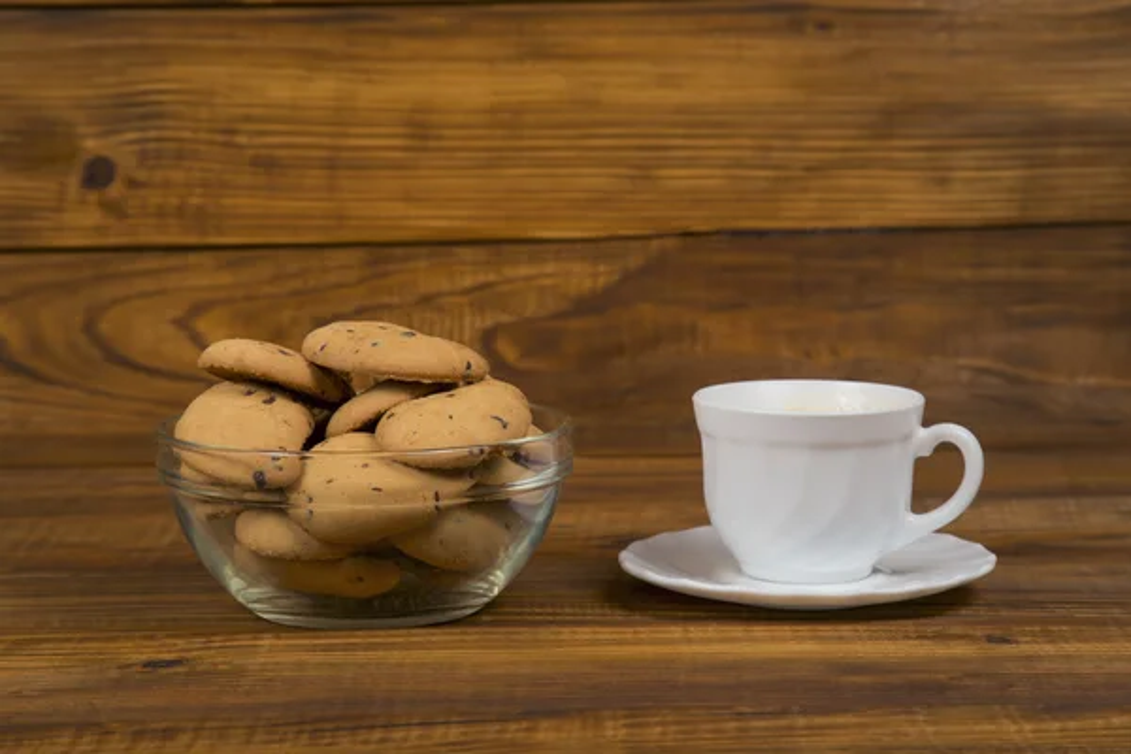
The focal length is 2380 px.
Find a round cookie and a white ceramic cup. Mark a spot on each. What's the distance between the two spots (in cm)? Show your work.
Round cookie: pixel (366, 492), depth ≈ 85.5 cm
White ceramic cup: pixel (822, 475), depth ≈ 91.0 cm
Difference in the image plane ≈ 17.0 cm
Depth difference = 91.0 - 85.5 = 5.5 cm
Total distance = √(difference in the image plane² + depth difference²) = √(17.0² + 5.5²) = 17.9 cm
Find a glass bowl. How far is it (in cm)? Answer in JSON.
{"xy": [368, 523], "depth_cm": 85.8}
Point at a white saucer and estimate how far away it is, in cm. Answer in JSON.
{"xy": [730, 583], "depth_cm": 93.3}
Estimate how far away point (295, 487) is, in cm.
86.7
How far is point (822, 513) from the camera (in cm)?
91.4
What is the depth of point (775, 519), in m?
0.920
